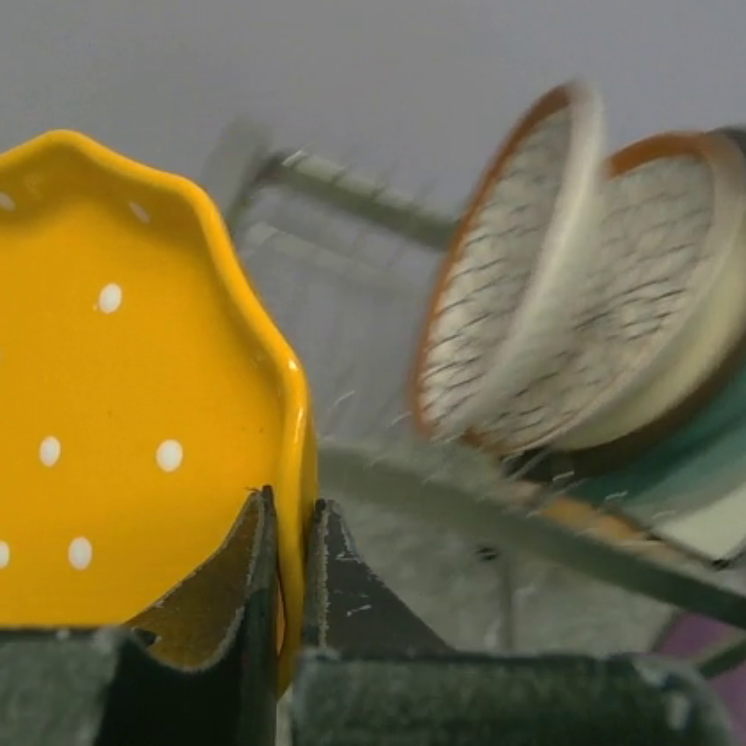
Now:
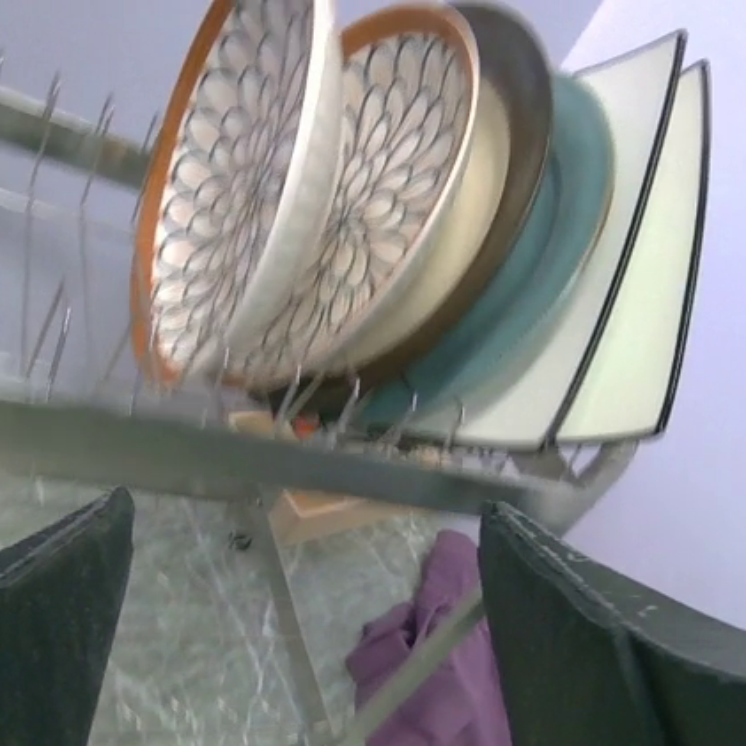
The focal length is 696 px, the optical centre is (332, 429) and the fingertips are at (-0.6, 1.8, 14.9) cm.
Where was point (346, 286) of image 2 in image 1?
[588, 375]
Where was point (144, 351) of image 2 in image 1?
[414, 399]
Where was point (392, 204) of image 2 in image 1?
[641, 312]
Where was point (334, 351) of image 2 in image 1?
[558, 435]
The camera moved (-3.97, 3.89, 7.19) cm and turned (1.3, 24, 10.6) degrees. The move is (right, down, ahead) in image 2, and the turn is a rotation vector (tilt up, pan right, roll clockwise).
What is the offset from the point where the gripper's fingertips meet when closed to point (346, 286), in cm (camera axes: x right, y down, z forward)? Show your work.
Same point in image 1: (588, 375)
Lens distortion: small
With the camera's turn undone = (588, 375) rotated by (-1.3, -24, -10.6) degrees = (275, 376)
Parallax in y = 376 - 286 = 90 px
Pixels from centre = 376 - 429 = -53 px
Depth = (focal length * move down - pixels from centre * move ahead) / parallax = (696 * 3.89 - (-53) * 7.19) / 90 = (2707.44 - (-381.07)) / 90 = 3088.51 / 90 = 34.3 cm
Right of the camera = (x - centre x) * depth / focal length = (346 - 332) * 34.3 / 696 = 0.7 cm
Down from the camera = (y - centre y) * depth / focal length = (286 - 429) * 34.3 / 696 = -7.0 cm
From the fingertips = (right, down, depth) - fingertips = (0.7, -7.0, 34.3) - (-0.6, 1.8, 14.9) = (1.3, -8.8, 19.4) cm
Would closing now pinch that exact spot? no
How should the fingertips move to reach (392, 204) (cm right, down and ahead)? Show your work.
Same point in image 1: (641, 312)
Lens distortion: small
With the camera's turn undone = (641, 312) rotated by (-1.3, -24, -10.6) degrees = (310, 313)
Parallax in y = 313 - 204 = 109 px
Pixels from centre = 313 - 429 = -116 px
Depth = (focal length * move down - pixels from centre * move ahead) / parallax = (696 * 3.89 - (-116) * 7.19) / 109 = (2707.44 - (-834.04)) / 109 = 3541.48 / 109 = 32.5 cm
Right of the camera = (x - centre x) * depth / focal length = (392 - 332) * 32.5 / 696 = 2.8 cm
Down from the camera = (y - centre y) * depth / focal length = (204 - 429) * 32.5 / 696 = -10.5 cm
From the fingertips = (right, down, depth) - fingertips = (2.8, -10.5, 32.5) - (-0.6, 1.8, 14.9) = (3.4, -12.3, 17.6) cm
Would closing now pinch that exact spot? no
